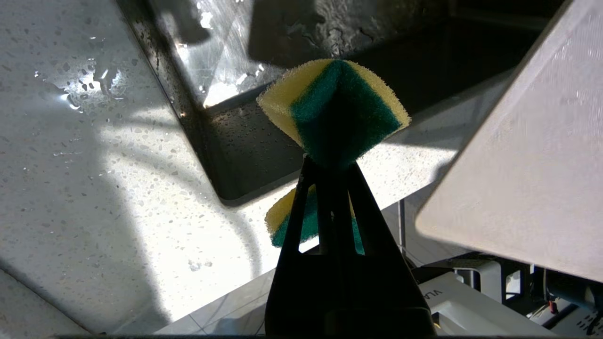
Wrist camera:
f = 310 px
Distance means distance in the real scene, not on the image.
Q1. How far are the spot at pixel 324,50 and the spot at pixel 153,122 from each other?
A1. 32 centimetres

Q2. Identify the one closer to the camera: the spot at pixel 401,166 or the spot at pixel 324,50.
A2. the spot at pixel 401,166

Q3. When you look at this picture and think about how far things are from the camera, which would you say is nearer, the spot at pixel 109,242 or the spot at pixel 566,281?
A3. the spot at pixel 109,242

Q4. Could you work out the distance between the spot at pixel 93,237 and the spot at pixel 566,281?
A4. 76 centimetres

